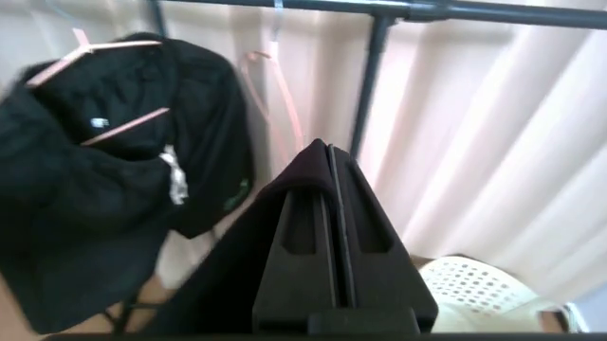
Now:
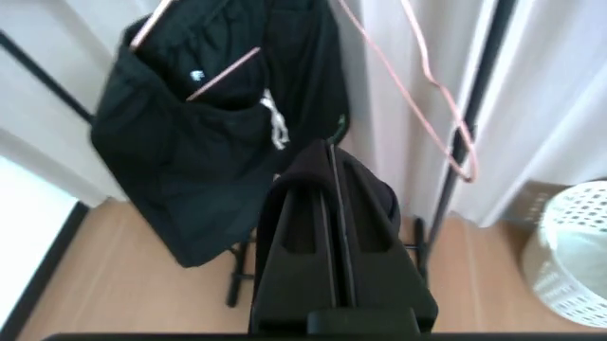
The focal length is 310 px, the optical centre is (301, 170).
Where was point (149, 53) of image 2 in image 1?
[49, 94]
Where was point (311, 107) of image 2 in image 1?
[214, 168]
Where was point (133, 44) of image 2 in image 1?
[32, 83]
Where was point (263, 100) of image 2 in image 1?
[163, 155]
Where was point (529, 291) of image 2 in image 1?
out of view
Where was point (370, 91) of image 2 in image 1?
[271, 161]
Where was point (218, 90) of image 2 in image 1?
[119, 140]
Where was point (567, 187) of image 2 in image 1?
[431, 260]
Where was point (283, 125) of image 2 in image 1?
[183, 181]
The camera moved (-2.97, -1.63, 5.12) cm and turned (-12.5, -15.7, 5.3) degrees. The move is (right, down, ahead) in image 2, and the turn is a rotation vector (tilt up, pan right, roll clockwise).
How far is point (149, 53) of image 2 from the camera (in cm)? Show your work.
Match in image 1: (49, 94)
Lens distortion: small
With the camera's turn undone = (49, 94) rotated by (12.5, 15.7, -5.3) degrees = (148, 55)
Shift in y = 55 - 53 = 2 px, too small to triangulate
Depth by eye ≈ 42.3 cm
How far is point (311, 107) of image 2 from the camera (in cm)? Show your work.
Match in image 1: (214, 168)
Lens distortion: small
With the camera's turn undone = (214, 168) rotated by (12.5, 15.7, -5.3) degrees = (297, 104)
Shift in x = 297 - 311 = -14 px
Pixels from centre = 297 - 301 = -4 px
Depth = (focal length * move right - pixels from centre * move ahead) / shift = (310 * (-2.97) - (-4) * 5.12) / (-14) = (-920.7 - (-20.48)) / (-14) = -900.22 / (-14) = 64.3 cm
